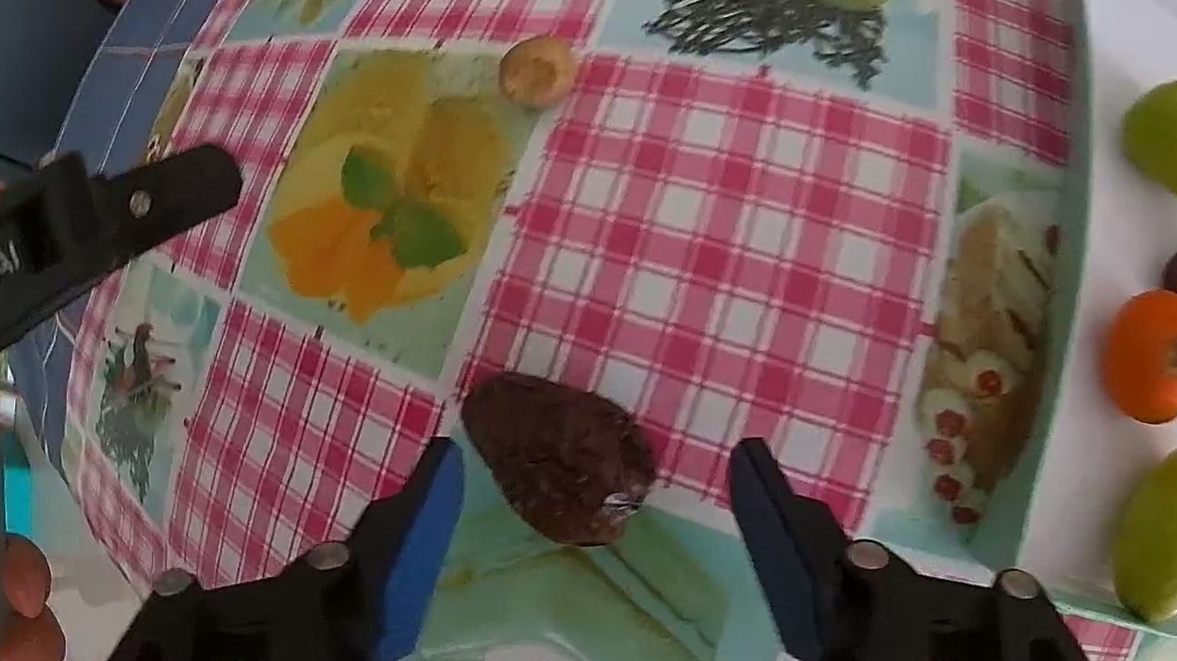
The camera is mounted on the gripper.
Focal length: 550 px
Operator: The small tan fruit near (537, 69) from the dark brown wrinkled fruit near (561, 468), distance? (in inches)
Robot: 4.5 in
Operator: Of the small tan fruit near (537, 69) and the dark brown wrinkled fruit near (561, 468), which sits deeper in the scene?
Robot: the small tan fruit
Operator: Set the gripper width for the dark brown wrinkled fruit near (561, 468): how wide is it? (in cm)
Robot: 3.4 cm
